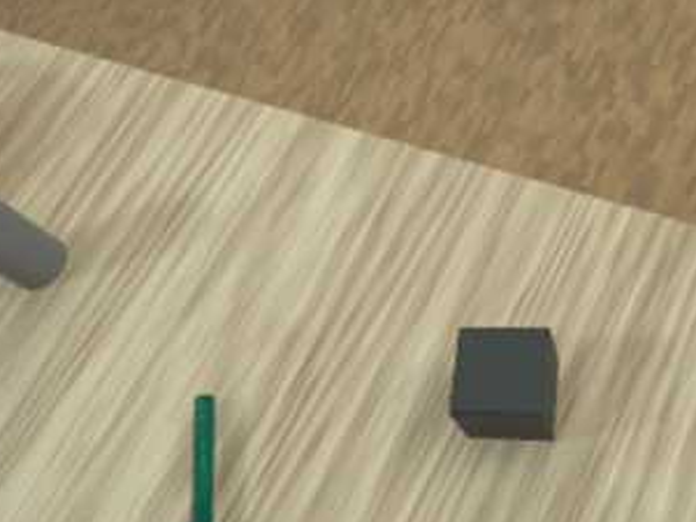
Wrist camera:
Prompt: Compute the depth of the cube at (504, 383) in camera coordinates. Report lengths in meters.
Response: Approximately 0.199 meters.

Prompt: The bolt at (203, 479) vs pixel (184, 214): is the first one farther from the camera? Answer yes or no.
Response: No.

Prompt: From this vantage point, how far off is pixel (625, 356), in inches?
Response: Approximately 8.6 inches.

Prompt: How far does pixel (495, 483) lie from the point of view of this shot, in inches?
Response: Approximately 8.4 inches.

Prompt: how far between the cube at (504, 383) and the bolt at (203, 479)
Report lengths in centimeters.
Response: Approximately 11.5 centimeters.

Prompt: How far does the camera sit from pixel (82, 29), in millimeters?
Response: Approximately 2008 millimeters.

